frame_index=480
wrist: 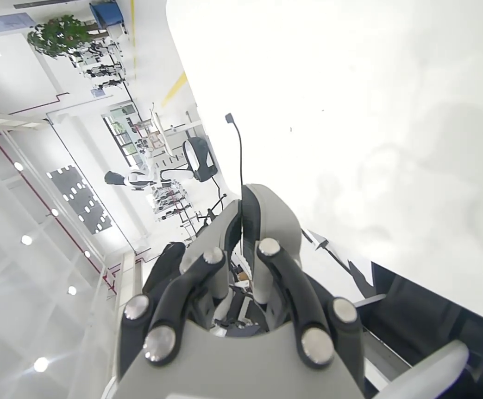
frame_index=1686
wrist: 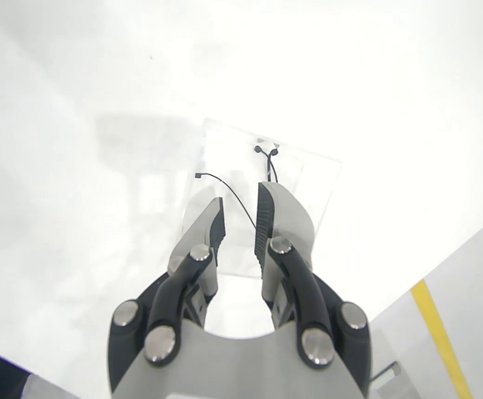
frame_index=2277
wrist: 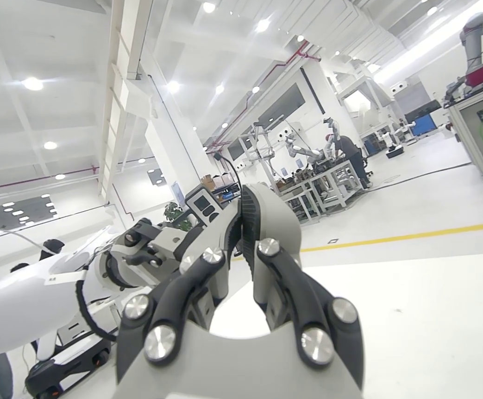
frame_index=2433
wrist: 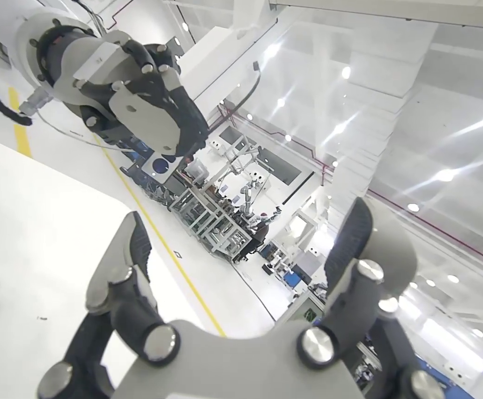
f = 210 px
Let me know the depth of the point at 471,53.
2.5 m.
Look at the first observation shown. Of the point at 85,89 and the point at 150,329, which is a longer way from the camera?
The point at 85,89.
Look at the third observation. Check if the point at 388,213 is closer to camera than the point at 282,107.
Yes.
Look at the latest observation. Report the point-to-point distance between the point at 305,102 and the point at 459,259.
4.8 m.
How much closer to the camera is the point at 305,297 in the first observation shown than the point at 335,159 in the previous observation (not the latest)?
4.1 m.
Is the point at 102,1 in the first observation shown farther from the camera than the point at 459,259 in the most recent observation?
No.
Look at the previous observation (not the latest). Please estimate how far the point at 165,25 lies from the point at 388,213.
4.2 m.
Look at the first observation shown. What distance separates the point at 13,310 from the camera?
3.8 m.
